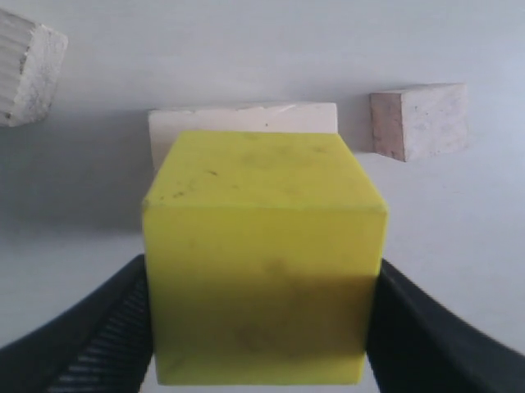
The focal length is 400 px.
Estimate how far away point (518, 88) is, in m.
0.274
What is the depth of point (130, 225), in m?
0.247
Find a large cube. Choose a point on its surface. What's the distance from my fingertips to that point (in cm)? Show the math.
Where the fingertips would meet: at (266, 285), depth ≈ 12.0 cm
Large cube: at (265, 224), depth ≈ 9.6 cm
Forward = object depth − fingertip depth = 9.6 − 12.0 = -2.4 cm
Right of the fingertips ≈ -0.1 cm
Down from the fingertips ≈ -2.1 cm
Total distance = √(forward² + right² + down²) = √((-2.4)² + (-0.1)² + (-2.1)²) = 3.2 cm
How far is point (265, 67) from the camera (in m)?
0.243
